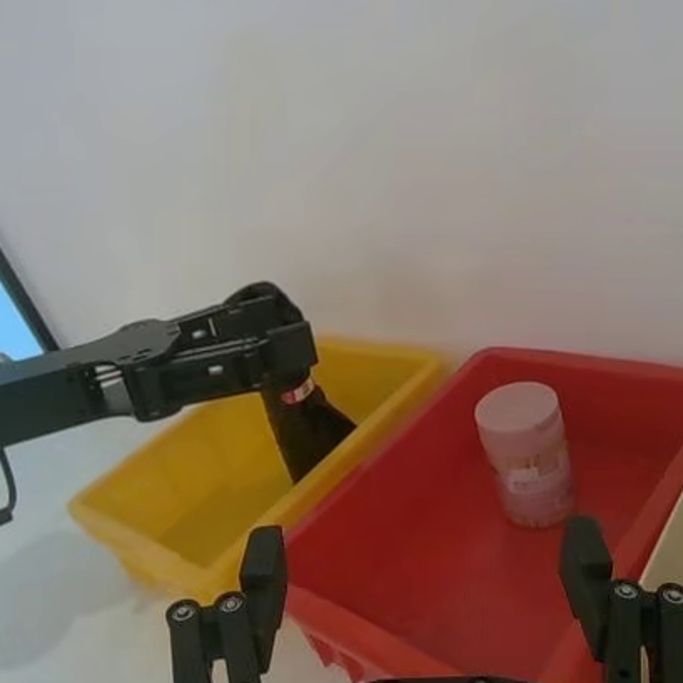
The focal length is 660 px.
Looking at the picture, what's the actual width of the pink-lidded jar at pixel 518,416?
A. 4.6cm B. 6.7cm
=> A
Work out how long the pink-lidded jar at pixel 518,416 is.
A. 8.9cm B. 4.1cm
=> A
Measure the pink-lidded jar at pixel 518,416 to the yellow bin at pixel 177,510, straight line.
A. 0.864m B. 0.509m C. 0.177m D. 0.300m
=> D
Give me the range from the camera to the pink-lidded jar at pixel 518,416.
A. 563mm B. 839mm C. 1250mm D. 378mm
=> D
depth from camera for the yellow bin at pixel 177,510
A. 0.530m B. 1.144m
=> A
